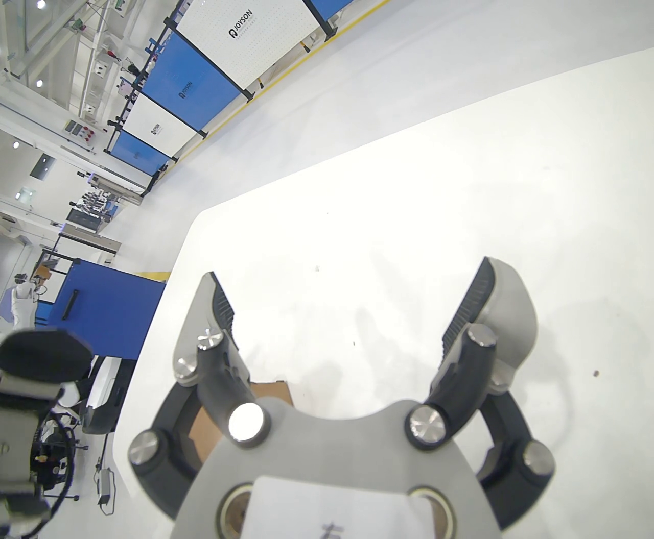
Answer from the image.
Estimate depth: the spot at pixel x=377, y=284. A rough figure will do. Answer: I'd estimate 25 centimeters.
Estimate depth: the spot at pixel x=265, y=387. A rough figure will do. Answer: I'd estimate 25 centimeters.
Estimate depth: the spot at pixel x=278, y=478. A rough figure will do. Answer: I'd estimate 5 centimeters.
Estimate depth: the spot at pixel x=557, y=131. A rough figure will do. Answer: I'd estimate 19 centimeters.
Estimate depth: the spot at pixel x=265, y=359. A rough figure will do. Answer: I'd estimate 30 centimeters.
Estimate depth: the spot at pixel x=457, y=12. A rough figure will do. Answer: I'd estimate 136 centimeters.
